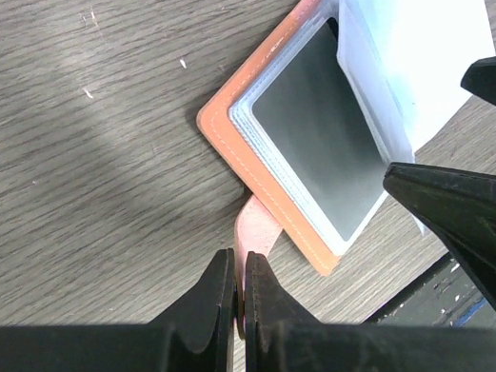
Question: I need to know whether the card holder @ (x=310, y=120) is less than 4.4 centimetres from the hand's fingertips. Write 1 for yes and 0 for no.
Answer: 0

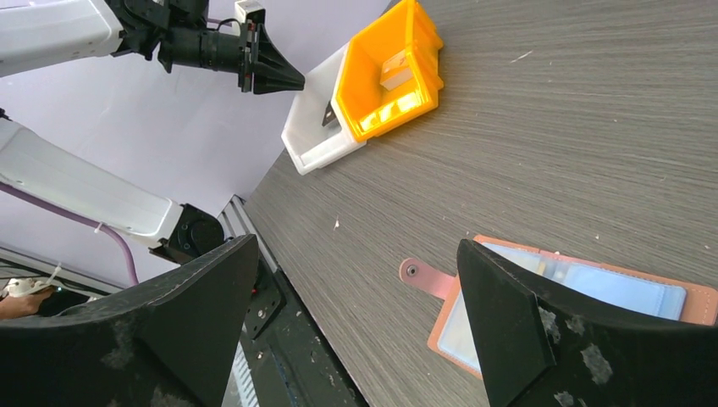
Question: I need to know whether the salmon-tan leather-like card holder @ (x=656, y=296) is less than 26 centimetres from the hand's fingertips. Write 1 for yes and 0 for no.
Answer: 1

